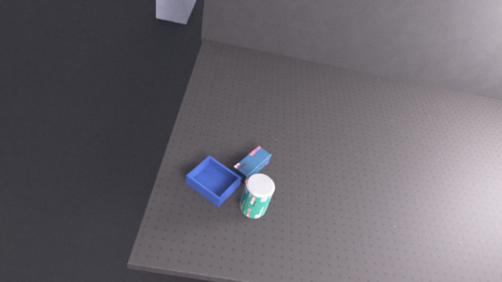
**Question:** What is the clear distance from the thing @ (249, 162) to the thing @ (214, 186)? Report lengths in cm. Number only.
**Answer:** 1.2

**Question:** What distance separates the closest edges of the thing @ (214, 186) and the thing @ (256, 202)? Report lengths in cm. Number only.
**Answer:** 3.5

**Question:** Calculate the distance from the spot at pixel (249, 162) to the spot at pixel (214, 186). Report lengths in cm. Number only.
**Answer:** 12.5

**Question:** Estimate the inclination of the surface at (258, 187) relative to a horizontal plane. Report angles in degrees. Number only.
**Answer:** 0

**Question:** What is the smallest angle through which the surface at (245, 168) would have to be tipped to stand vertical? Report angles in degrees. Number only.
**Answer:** 90

